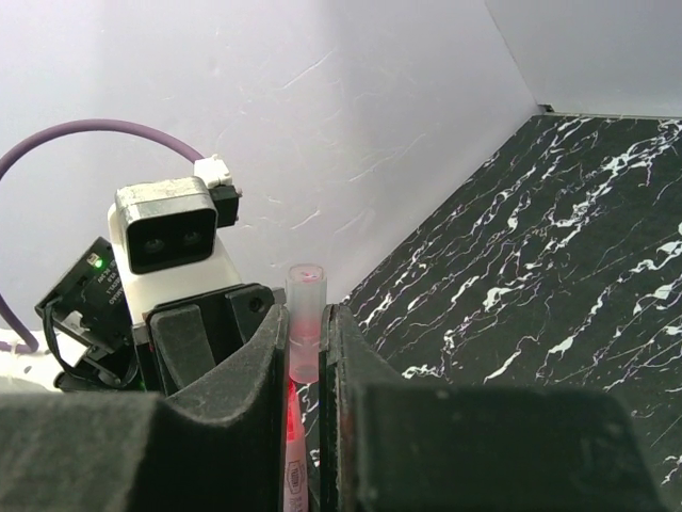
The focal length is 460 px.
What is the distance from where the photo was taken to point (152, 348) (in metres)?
0.216

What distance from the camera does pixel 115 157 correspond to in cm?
66.7

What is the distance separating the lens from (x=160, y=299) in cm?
22.5

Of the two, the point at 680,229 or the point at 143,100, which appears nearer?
the point at 680,229

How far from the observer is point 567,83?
2.553ft

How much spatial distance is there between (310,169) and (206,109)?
0.614 feet

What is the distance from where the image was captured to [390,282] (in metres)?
0.765

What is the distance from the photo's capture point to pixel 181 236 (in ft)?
0.716

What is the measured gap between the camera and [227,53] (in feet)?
2.223

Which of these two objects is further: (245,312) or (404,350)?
(404,350)

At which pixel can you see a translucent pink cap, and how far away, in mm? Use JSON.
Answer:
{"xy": [305, 309], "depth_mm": 136}

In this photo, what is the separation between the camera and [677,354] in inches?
16.32

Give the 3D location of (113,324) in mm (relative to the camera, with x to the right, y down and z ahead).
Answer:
(-138, 42, 278)

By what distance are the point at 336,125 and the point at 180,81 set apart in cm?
24.7

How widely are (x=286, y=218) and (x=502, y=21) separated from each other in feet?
1.646

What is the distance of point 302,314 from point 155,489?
3.95 inches

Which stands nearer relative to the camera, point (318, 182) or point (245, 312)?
point (245, 312)

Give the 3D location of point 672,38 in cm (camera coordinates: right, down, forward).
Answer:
(41.7, -27.2, 58.2)
